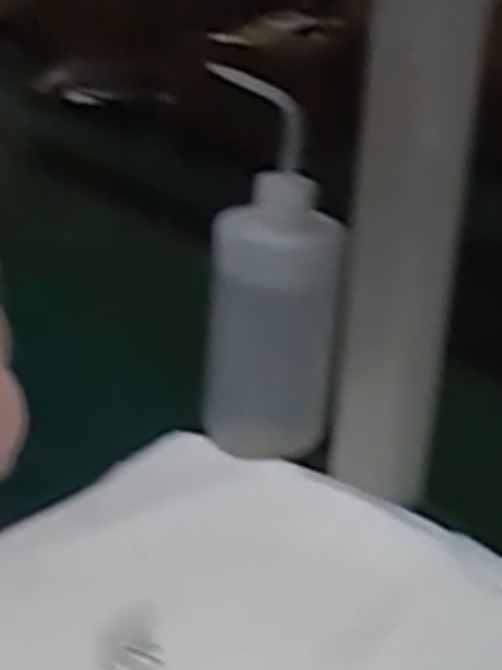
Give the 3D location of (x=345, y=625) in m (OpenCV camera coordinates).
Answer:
(0.046, 0.141, 0.515)

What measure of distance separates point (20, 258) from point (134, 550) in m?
0.705

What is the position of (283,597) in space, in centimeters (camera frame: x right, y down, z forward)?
(1.7, 13.3, 53.8)

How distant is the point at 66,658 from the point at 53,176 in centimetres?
79.2

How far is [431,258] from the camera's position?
55.8 cm

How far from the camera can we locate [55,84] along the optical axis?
1.352 metres

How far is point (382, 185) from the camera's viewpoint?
0.520m

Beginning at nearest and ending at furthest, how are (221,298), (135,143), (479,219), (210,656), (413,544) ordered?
(210,656), (413,544), (221,298), (479,219), (135,143)

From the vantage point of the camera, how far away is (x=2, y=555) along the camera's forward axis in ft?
1.846

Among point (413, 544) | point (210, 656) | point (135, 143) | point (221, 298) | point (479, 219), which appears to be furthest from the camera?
point (135, 143)

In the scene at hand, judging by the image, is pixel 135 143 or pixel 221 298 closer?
pixel 221 298

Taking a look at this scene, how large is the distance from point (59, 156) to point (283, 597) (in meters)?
0.778

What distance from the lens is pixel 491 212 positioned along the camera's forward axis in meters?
0.961

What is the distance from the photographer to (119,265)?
1.230 metres

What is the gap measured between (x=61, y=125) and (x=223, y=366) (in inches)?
27.51

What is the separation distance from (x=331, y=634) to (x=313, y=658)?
0.018 m

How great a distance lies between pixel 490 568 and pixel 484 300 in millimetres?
532

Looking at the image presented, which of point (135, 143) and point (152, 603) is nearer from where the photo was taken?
point (152, 603)

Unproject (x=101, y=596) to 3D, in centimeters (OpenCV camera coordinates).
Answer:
(-7.5, 13.2, 53.9)

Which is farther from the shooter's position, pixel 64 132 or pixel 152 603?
pixel 64 132

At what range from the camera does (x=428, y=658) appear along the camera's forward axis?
0.475 metres

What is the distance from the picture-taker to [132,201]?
3.979 feet

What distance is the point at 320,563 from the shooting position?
559 millimetres
